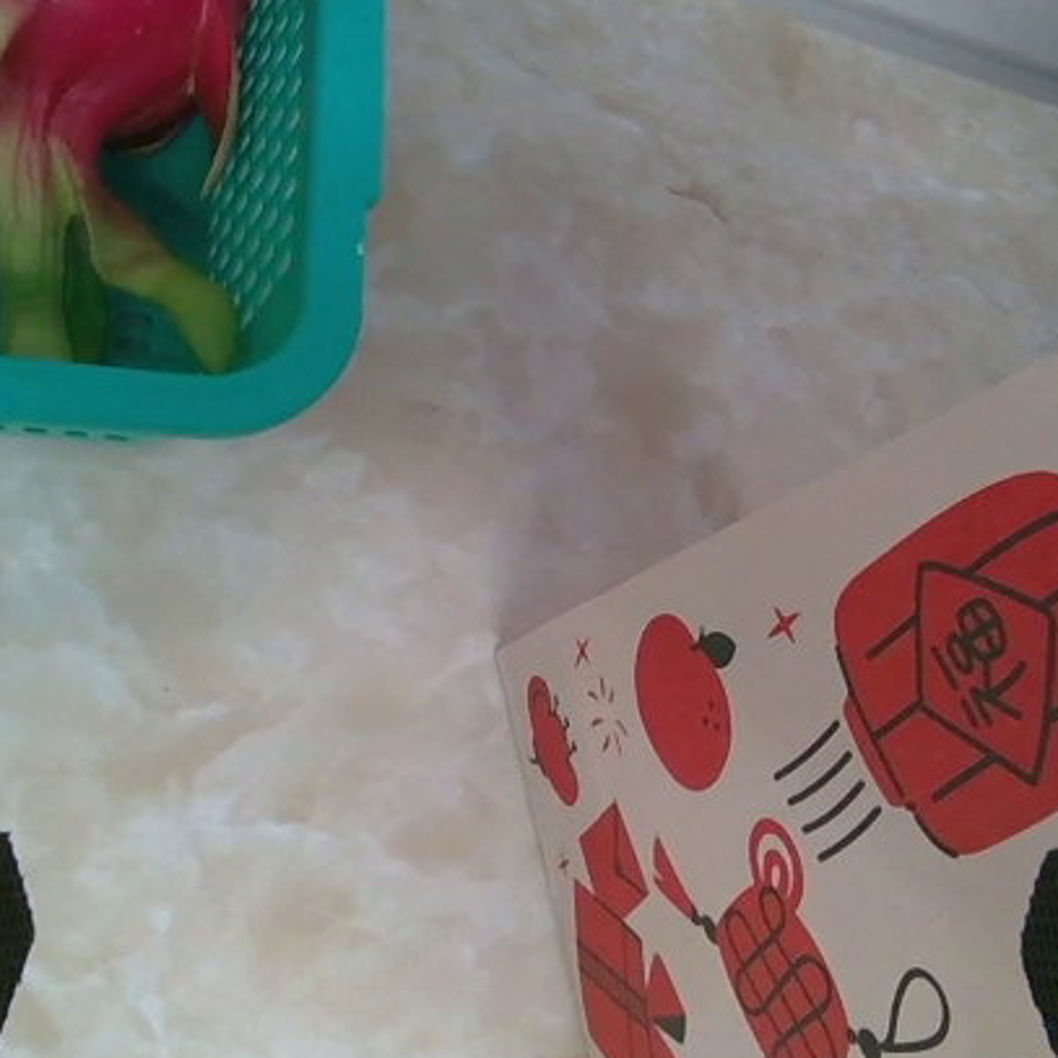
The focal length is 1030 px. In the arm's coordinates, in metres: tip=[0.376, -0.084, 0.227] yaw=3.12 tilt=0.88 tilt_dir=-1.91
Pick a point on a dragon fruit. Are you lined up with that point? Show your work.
Dragon fruit: pixel (76, 16)
Where the gripper would land if it went straight down: (249, 900)
Error right in the picture ≈ -0.073 m
Error up in the picture ≈ 0.206 m
Picture right, in the arm's axes = (cos(yaw), sin(yaw)) = (cos(3.12), sin(3.12)) = (-1.000, 0.022)
Picture up, in the arm's axes = (-sin(yaw), cos(yaw)) = (-0.022, -1.000)
Move = error right × picture right + error up × picture up = -0.073 × (-1.000, 0.022) + 0.206 × (-0.022, -1.000) = (0.068, -0.208) m
Goal = tip + move = (0.376, -0.084) + (0.068, -0.208) = (0.444, -0.292) m
Distance to move = √(0.068² + (-0.208)²) = 0.219 m
Lined up (within 0.02 m)? 0.219 ≥ 0.02, so no
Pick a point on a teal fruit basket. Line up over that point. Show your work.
Teal fruit basket: pixel (279, 232)
Where the gripper would land if it went straight down: (249, 900)
Error right in the picture ≈ -0.018 m, ignoring height (the point only appears right of the landing spot because of the viewpoint)
Error up in the picture ≈ 0.155 m
Picture right, in the arm's axes = (cos(yaw), sin(yaw)) = (cos(3.12), sin(3.12)) = (-1.000, 0.022)
Picture up, in the arm's axes = (-sin(yaw), cos(yaw)) = (-0.022, -1.000)
Move = error right × picture right + error up × picture up = -0.018 × (-1.000, 0.022) + 0.155 × (-0.022, -1.000) = (0.015, -0.155) m
Goal = tip + move = (0.376, -0.084) + (0.015, -0.155) = (0.391, -0.239) m
Distance to move = √(0.015² + (-0.155)²) = 0.156 m
Lined up before moving (within 0.02 m)? 0.156 ≥ 0.02, so no
